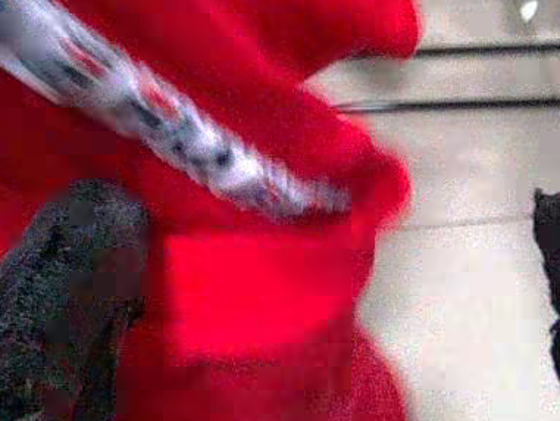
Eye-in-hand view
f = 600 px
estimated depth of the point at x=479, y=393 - 0.77 m
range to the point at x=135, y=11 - 0.08 m
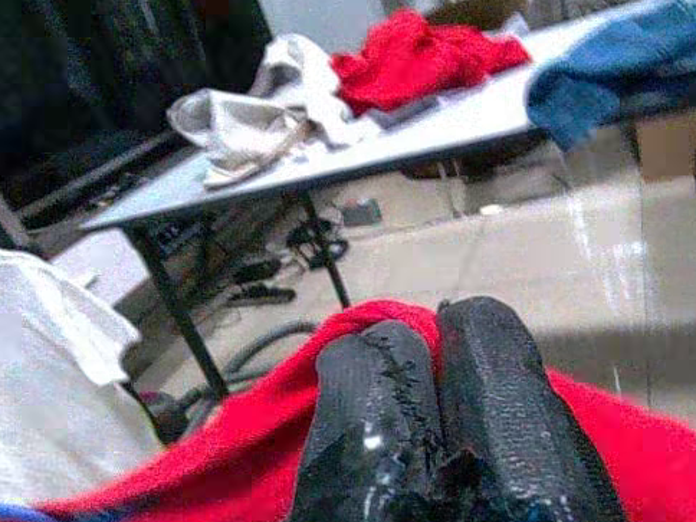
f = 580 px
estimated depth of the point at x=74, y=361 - 0.89 m
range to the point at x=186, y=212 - 0.96 m
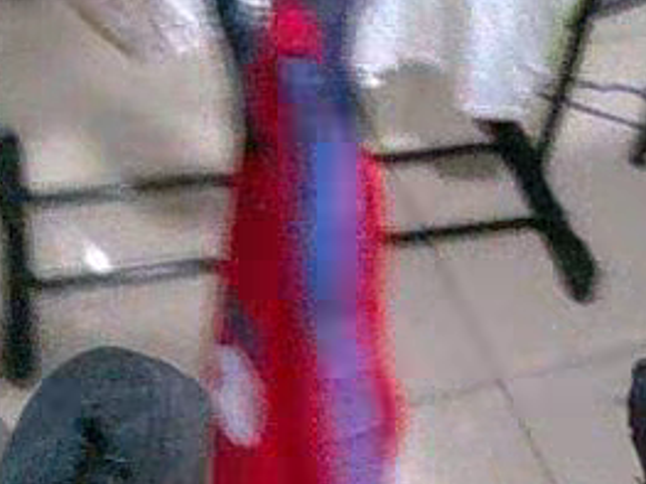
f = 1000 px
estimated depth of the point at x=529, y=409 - 1.05 m
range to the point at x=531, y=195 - 1.24 m
